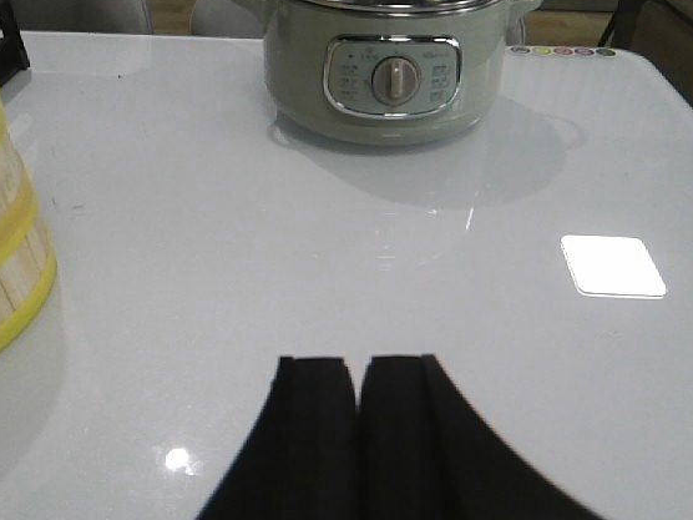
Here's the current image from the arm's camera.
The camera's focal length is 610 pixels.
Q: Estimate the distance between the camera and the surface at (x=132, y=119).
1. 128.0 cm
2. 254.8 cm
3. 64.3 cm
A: 3
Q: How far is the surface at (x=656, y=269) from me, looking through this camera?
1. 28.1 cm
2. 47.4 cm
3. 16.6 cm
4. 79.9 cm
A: 2
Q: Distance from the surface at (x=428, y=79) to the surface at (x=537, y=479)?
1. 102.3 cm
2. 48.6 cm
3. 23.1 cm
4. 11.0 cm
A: 2
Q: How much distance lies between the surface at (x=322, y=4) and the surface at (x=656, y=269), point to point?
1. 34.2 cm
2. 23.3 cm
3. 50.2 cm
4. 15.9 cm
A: 1
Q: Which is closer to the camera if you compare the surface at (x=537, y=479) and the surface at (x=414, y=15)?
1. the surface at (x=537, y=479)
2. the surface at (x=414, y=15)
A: 1
